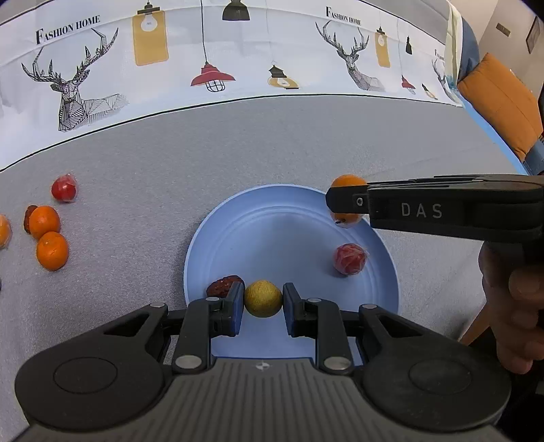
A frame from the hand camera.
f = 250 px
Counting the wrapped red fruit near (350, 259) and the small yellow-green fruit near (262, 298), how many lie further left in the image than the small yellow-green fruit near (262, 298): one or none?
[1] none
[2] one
1

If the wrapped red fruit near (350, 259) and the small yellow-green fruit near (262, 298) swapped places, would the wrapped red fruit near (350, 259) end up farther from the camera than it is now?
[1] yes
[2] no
2

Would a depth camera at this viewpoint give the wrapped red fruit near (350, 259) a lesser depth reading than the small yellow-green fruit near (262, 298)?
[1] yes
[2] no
2

